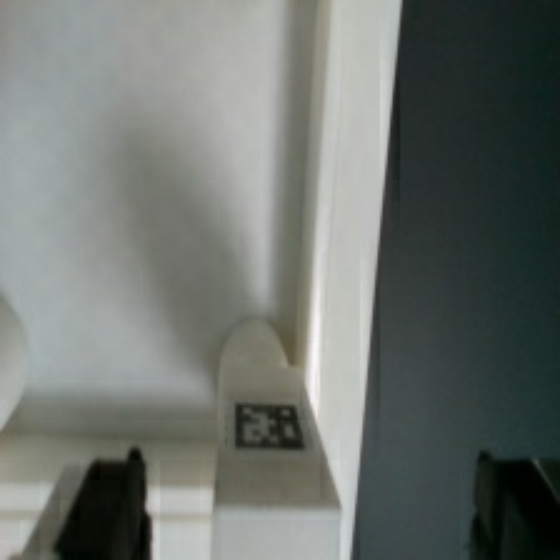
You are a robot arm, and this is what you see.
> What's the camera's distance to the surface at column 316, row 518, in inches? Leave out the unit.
3.8
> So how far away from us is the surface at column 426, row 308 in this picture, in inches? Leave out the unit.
7.8
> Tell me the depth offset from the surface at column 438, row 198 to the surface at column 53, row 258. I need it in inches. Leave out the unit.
-1.1
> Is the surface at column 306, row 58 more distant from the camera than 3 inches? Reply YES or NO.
YES
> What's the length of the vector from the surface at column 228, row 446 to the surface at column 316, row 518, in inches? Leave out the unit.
1.1
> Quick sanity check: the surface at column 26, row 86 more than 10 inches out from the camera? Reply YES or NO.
NO
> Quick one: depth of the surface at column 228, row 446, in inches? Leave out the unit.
4.3
